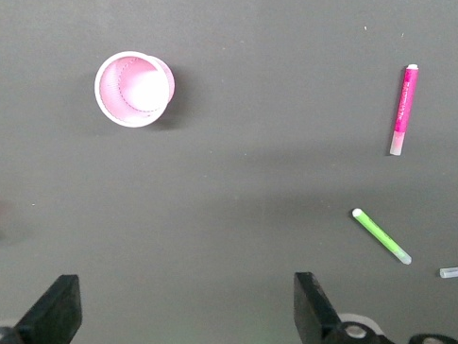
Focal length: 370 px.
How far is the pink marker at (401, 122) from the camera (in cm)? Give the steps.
Physical span ≈ 13.4 cm
Edges: (396, 155), (412, 64)
Span in the image = √((412 - 396)² + (155 - 64)²) = 92 px
Depth = focal length × physical span / span in the image = 370 × 13.4 / 92 = 53.9 cm
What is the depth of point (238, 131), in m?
0.552
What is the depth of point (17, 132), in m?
0.554
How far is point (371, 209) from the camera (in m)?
0.582
